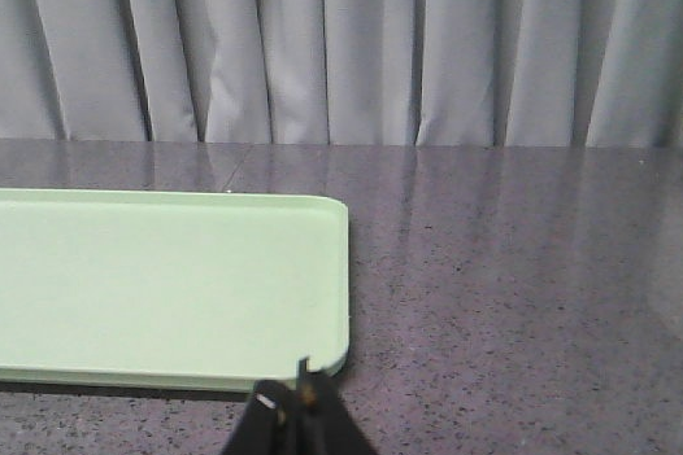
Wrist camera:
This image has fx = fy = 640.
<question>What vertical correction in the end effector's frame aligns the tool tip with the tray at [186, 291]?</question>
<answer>Down: 3.4 inches</answer>
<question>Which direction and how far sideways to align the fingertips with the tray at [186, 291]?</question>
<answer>Left: 2.5 inches</answer>
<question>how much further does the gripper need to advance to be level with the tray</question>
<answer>About 10.0 inches</answer>
